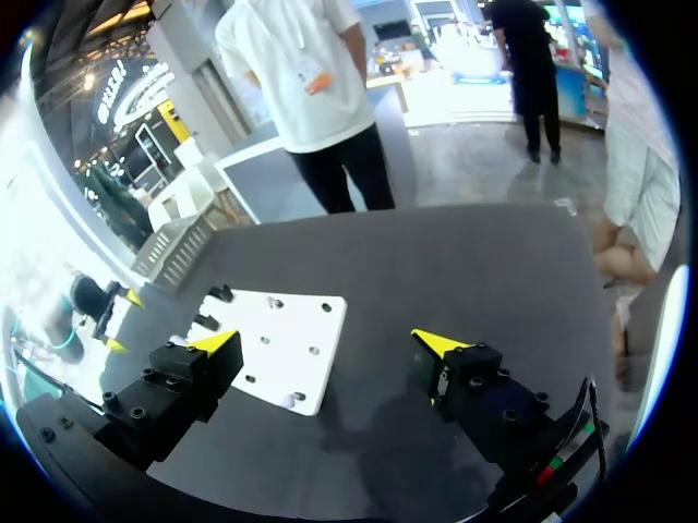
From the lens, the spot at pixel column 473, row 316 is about 0.221 m away.
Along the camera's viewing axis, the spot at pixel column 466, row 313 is 0.228 m out.
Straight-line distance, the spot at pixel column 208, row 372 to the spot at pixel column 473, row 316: 0.256 m.
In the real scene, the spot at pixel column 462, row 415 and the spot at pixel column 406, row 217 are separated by 0.347 m, point to point.
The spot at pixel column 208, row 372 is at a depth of 0.067 m.
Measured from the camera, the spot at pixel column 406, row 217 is 0.370 m away.
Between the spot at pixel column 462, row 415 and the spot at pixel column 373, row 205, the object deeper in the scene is the spot at pixel column 373, row 205.
